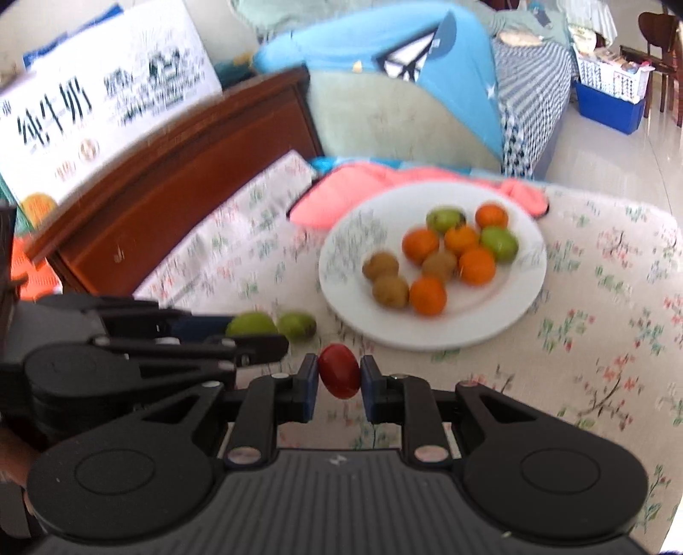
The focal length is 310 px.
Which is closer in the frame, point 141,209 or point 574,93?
point 141,209

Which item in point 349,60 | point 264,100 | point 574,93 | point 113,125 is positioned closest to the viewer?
point 113,125

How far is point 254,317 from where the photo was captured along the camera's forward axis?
0.19m

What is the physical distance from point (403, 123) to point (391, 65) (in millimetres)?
91

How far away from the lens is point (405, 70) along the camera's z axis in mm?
341

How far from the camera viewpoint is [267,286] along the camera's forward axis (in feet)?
1.05

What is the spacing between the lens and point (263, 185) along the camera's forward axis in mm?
444

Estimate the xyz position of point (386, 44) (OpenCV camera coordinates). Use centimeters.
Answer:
(6.6, -32.1, 32.7)

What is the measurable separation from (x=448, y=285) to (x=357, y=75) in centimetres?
34.7

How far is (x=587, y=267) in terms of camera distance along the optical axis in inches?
8.73

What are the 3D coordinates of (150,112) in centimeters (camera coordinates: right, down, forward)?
(-25.9, -24.3, 33.8)

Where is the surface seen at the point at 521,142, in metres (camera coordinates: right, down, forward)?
(0.293, -0.229, 0.404)

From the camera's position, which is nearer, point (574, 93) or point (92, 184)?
point (92, 184)

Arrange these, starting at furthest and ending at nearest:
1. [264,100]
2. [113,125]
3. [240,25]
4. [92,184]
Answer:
[240,25] → [264,100] → [113,125] → [92,184]

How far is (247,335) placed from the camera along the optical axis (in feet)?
0.51

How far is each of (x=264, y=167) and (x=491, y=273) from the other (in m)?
0.38

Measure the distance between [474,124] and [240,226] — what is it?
13.40 inches

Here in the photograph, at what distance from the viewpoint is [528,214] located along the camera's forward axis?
0.25 m

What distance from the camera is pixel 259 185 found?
44.2 centimetres

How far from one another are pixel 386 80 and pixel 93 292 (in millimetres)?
485

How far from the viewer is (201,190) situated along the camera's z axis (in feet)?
1.30

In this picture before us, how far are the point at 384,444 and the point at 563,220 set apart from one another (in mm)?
282

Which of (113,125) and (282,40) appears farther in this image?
(282,40)
